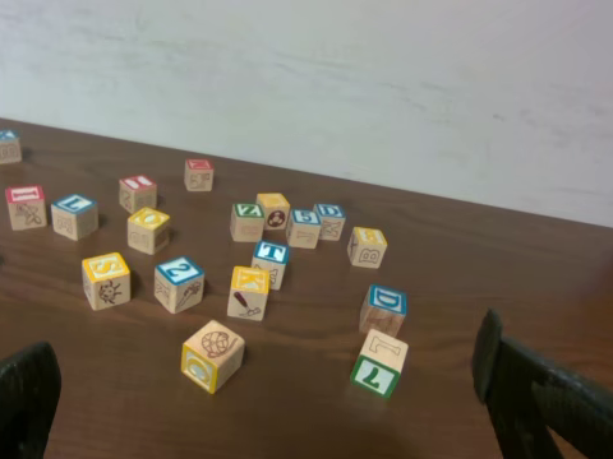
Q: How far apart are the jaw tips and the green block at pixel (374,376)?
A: That's about 22.5 cm.
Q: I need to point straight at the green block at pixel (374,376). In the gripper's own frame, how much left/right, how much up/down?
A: Shift 7.7 cm to the right and 14.7 cm down.
